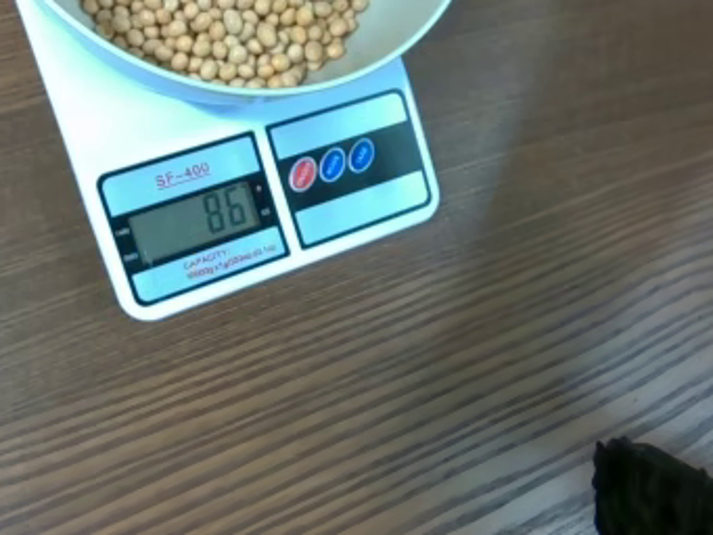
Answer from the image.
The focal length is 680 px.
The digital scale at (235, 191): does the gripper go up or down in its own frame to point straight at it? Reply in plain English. For pointing at the digital scale at (235, 191), the required vertical shift in gripper coordinates is down.
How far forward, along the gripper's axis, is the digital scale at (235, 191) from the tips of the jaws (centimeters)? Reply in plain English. Measured along the approach axis, the fingertips are short of the digital scale at (235, 191) by 19.4 cm.
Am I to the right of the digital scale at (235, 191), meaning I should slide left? yes
